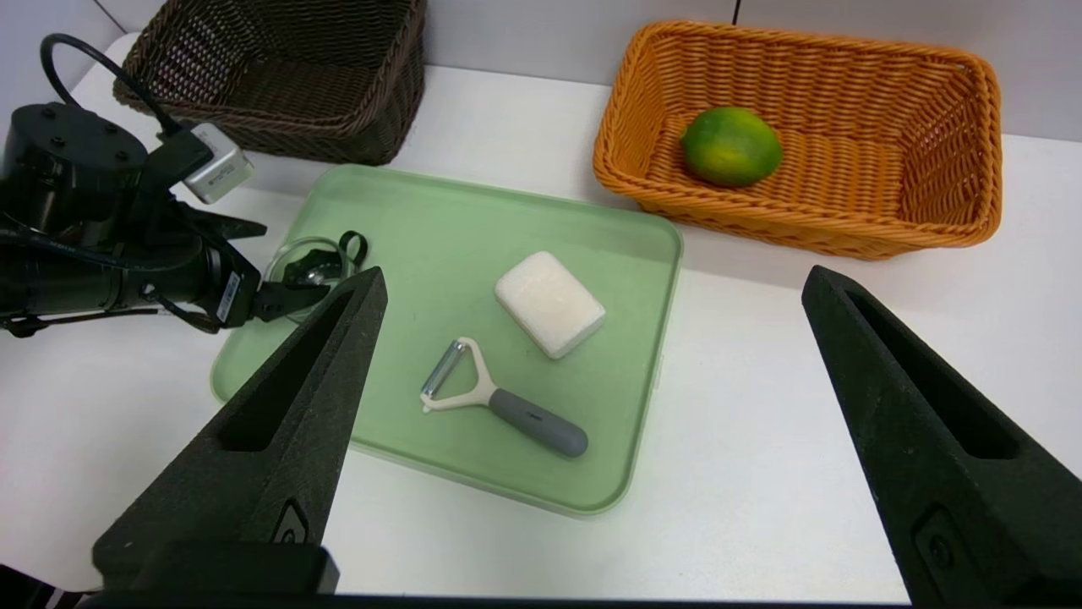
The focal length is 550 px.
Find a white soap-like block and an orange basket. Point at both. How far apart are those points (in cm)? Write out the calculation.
White soap-like block: pixel (550, 303), depth ≈ 46.0 cm
Orange basket: pixel (881, 108), depth ≈ 48.9 cm
Gap in the image plane ≈ 34.6 cm
Depth gap = 48.9 - 46.0 = 2.9 cm
Straight-line distance = √(gap in the image plane² + depth gap²) = √(34.6² + 2.9²) = 34.7 cm
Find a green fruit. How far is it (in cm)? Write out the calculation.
Location: (730, 142)
Edges: (686, 159), (775, 134)
Apparent size = √((775 - 686)² + (159 - 134)²) = 92 px
Actual size ≈ 7.4 cm
Distance = focal length × actual size / apparent size = 550 × 7.4 / 92 = 44.2 cm
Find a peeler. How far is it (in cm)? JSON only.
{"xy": [535, 421], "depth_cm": 42.3}
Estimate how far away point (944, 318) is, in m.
0.445
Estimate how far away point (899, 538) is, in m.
0.084
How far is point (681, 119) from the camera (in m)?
0.548
